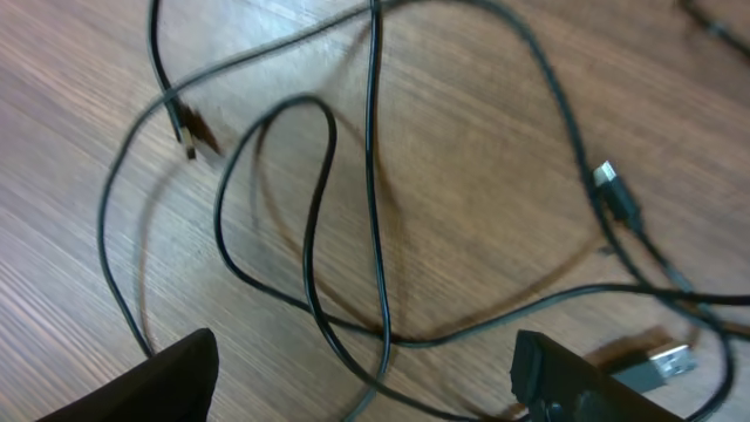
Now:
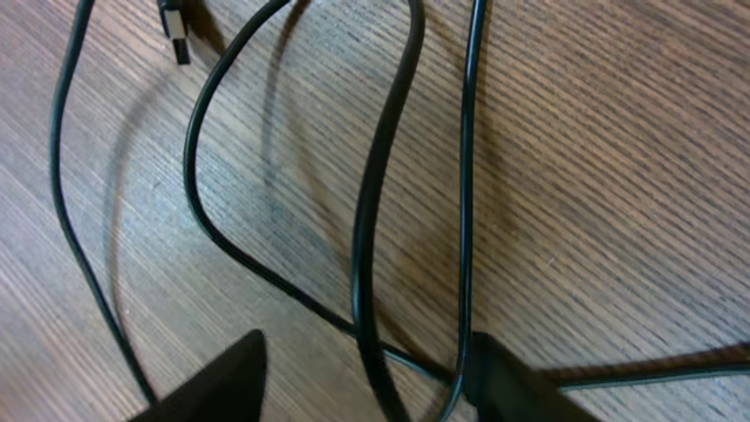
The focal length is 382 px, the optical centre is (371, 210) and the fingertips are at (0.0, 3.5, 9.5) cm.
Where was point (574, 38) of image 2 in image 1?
[423, 131]
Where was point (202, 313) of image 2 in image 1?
[213, 327]
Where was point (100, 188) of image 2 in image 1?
[129, 246]
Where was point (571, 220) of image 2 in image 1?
[438, 235]
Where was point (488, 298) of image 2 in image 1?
[399, 287]
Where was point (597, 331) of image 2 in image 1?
[463, 299]
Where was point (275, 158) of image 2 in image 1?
[257, 214]
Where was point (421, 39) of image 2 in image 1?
[335, 135]
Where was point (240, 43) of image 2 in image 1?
[237, 151]
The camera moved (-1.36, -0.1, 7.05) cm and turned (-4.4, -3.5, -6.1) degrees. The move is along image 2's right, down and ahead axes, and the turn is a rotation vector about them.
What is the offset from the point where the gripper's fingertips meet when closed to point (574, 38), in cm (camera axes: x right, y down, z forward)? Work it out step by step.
Same point in image 1: (423, 131)
Lens distortion: small
Without the rotation = (423, 131) rotated by (4.4, 3.5, 6.1) degrees = (458, 106)
Disparity in x = 458 − 574 = -116 px
Pixels from centre = 458 − 371 = 87 px
Depth = (focal length × move right − pixels from centre × move ahead) ÷ disparity = (382 × (-1.36) − 87 × 7.05) ÷ (-116) = (-519.52 − 613.35) ÷ (-116) = -1132.87 ÷ (-116) = 9.8 cm
Right of the camera ≈ 5.3 cm
Down from the camera ≈ -4.5 cm
From the fingertips = (right, down, depth) − fingertips = (5.3, -4.5, 9.8) − (0.0, 3.5, 9.5) = (5.3, -8.0, 0.3) cm
Between the fingers? no
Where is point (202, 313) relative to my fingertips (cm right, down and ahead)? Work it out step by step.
Same point in image 1: (213, 327)
Lens distortion: small
Without the rotation = (213, 327) rotated by (4.4, 3.5, 6.1) degrees = (233, 278)
Disparity in y = 278 − 313 = -35 px
Pixels from centre = 278 − 210 = 68 px
Depth = (focal length × move down − pixels from centre × move ahead) ÷ disparity = (382 × (-0.1) − 68 × 7.05) ÷ (-35) = (-38.2 − 479.4) ÷ (-35) = -517.6 ÷ (-35) = 14.8 cm
Right of the camera = (x − centre x) × depth ÷ focal length = (202 − 371) × 14.8 ÷ 382 = -6.5 cm
Down from the camera = (y − centre y) × depth ÷ focal length = (313 − 210) × 14.8 ÷ 382 = 4.0 cm
From the fingertips = (right, down, depth) − fingertips = (-6.5, 4.0, 14.8) − (0.0, 3.5, 9.5) = (-6.5, 0.5, 5.3) cm
Between the fingers? no
